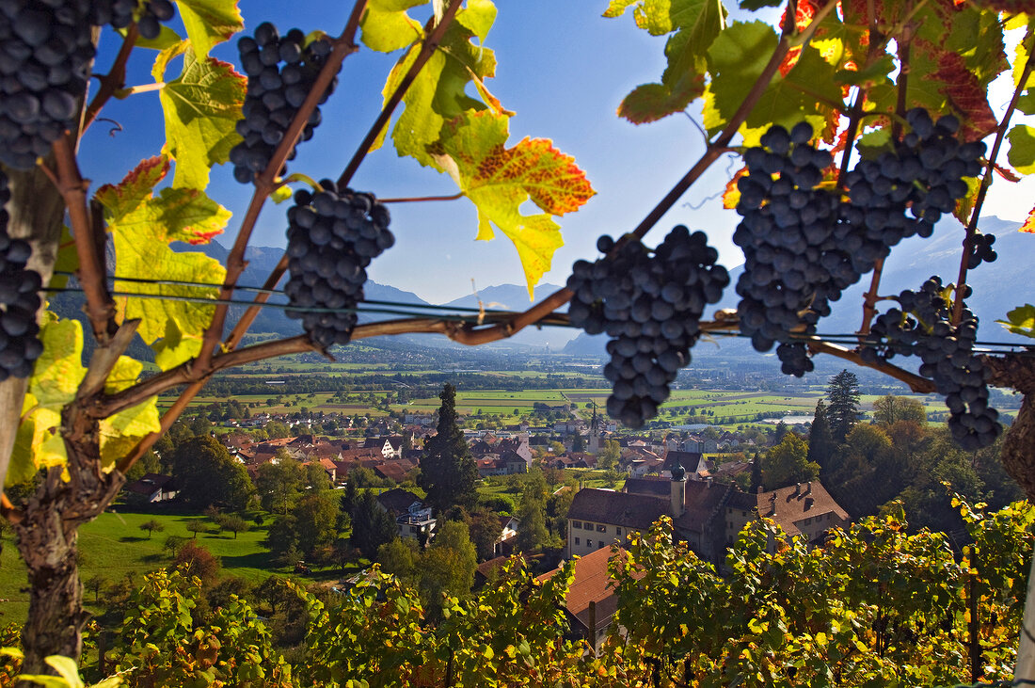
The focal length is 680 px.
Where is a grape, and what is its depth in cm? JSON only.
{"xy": [788, 246], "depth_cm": 49.0}
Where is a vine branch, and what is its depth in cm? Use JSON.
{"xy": [85, 242], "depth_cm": 46.4}
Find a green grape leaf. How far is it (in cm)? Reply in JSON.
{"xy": [161, 260], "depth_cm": 58.9}
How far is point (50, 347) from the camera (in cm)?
56.6
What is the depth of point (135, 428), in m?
0.621
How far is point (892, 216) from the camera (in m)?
0.504
